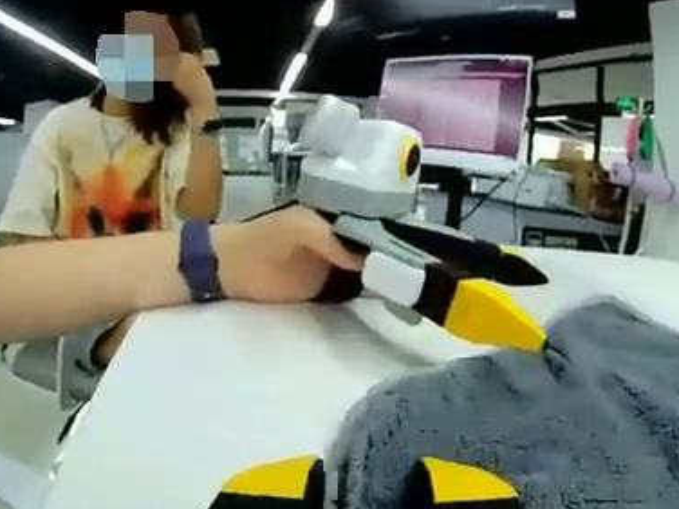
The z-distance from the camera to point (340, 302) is 11.5in.
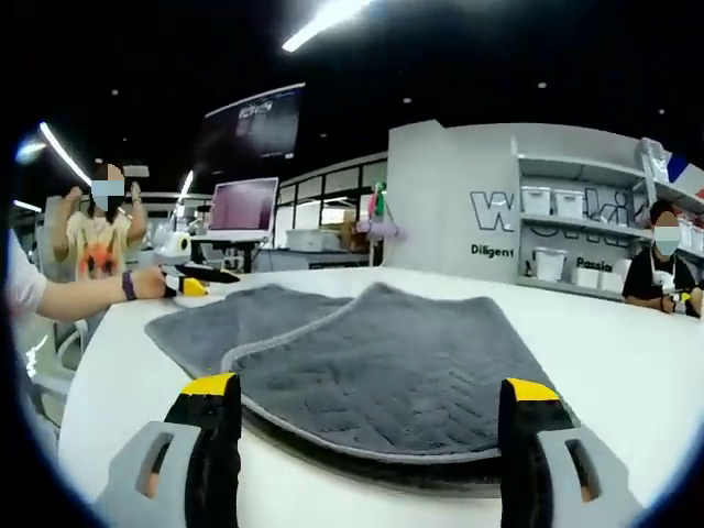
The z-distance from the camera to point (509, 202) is 86.9in.
